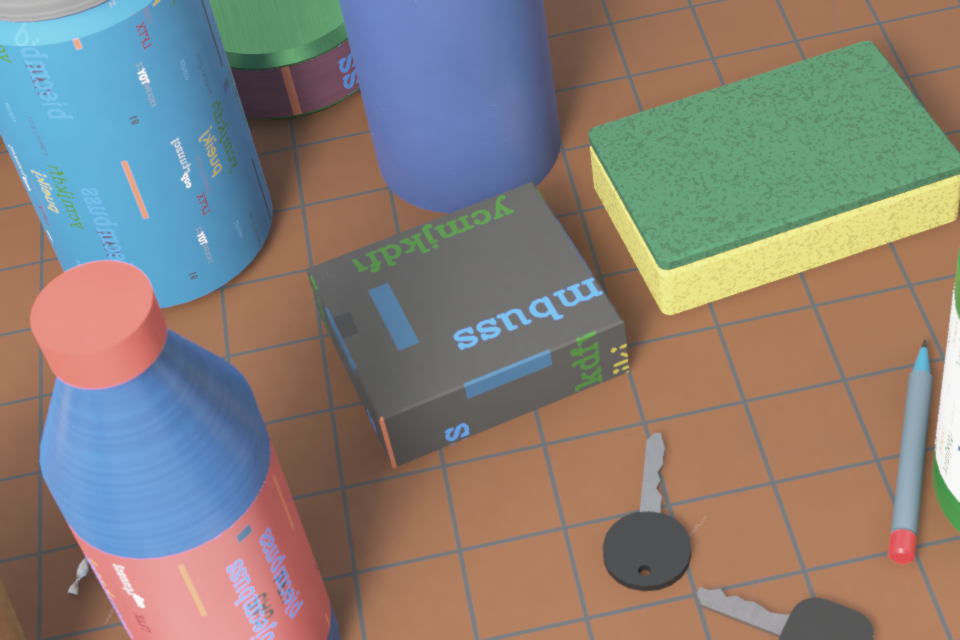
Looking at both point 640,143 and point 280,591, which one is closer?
point 280,591

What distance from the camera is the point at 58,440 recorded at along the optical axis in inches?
16.87

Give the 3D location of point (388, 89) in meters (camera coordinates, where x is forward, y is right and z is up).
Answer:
(0.608, -0.033, 0.082)

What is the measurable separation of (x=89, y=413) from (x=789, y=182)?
278 mm

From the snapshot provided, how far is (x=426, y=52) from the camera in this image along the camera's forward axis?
0.59 metres

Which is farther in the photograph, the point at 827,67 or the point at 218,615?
the point at 827,67

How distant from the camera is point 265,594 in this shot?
47.0cm

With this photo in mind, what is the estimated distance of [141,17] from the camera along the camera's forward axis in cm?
53.9

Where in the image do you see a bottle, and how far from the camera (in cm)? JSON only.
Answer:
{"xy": [169, 471], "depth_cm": 42.4}

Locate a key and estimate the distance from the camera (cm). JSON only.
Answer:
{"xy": [648, 535], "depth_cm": 53.7}

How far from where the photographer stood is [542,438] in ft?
1.88

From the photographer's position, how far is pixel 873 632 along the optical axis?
0.51 metres

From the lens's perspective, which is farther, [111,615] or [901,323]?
[901,323]

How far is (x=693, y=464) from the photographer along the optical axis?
1.826ft

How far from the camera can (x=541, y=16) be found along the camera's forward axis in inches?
24.03

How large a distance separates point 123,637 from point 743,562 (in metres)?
0.20

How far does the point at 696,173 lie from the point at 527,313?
0.08 m

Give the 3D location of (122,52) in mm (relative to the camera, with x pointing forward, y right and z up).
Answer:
(542, -114, 85)
